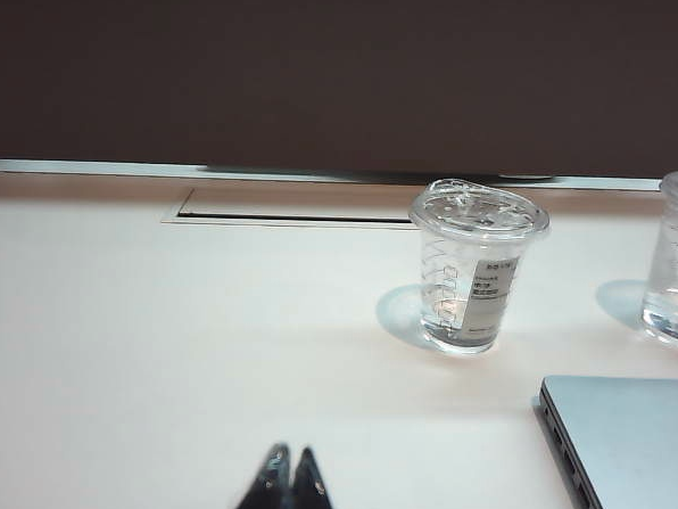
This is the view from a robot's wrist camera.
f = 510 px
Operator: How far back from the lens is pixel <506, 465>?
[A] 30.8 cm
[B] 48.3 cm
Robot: [A] 30.8 cm
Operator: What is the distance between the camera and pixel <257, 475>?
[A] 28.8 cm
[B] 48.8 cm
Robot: [A] 28.8 cm
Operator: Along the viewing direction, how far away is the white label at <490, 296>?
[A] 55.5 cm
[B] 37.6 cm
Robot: [B] 37.6 cm
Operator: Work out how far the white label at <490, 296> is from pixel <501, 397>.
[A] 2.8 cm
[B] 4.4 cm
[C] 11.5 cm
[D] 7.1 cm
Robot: [D] 7.1 cm
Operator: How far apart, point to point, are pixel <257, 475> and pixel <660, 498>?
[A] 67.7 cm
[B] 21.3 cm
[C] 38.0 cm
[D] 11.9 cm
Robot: [B] 21.3 cm
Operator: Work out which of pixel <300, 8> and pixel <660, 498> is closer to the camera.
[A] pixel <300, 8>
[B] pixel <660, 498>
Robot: [B] pixel <660, 498>
